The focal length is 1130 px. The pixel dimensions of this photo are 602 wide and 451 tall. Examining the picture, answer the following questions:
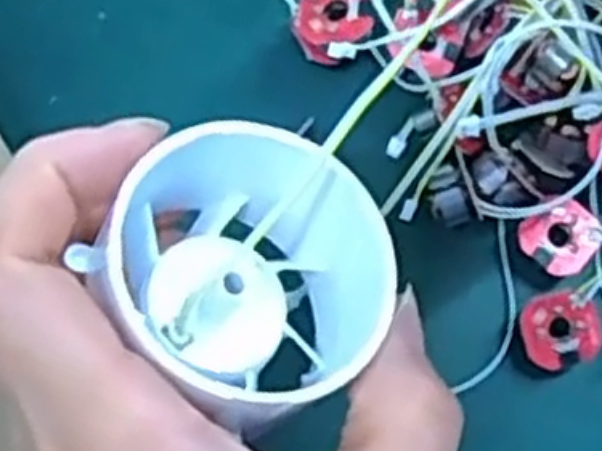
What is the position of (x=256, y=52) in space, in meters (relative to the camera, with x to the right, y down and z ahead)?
(-0.012, -0.047, 0.311)

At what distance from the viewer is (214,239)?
21.2cm

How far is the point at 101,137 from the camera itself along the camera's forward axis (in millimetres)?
183

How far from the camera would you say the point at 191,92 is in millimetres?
310

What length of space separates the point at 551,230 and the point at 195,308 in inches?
4.87

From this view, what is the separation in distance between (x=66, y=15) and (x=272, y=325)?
0.459ft

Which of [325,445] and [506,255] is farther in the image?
[506,255]

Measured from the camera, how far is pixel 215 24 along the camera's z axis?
31.5cm

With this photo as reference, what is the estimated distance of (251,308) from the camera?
0.696 ft

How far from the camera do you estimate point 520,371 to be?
0.298 m

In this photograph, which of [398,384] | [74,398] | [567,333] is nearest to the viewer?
[74,398]

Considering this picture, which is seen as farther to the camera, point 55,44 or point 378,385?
point 55,44

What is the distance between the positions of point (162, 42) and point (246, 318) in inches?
4.99

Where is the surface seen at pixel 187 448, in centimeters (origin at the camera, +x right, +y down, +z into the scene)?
(-1.7, 3.3, 16.8)

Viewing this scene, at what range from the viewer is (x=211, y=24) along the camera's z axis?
31.5cm

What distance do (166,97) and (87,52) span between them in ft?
0.082

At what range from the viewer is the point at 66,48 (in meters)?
0.312

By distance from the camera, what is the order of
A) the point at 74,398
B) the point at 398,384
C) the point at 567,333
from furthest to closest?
the point at 567,333 → the point at 398,384 → the point at 74,398

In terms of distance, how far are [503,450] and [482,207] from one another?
0.212ft

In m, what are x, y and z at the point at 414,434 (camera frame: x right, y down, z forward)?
(0.018, 0.034, 0.182)

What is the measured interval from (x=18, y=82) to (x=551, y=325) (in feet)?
0.514

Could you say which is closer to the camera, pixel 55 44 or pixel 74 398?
pixel 74 398

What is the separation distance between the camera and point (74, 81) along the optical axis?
0.310 m
